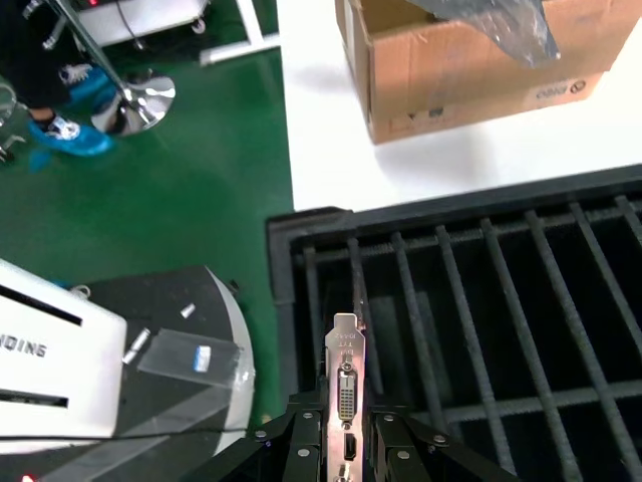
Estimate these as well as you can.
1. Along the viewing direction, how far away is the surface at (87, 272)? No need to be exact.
approx. 137cm
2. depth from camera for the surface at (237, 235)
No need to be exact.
approx. 135cm
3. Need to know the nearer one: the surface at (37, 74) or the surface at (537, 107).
the surface at (537, 107)
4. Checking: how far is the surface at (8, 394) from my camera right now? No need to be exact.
approx. 62cm
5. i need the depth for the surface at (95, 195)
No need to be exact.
approx. 152cm
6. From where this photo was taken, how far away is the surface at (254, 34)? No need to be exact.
approx. 167cm
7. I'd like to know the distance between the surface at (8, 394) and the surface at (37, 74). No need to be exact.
approx. 120cm
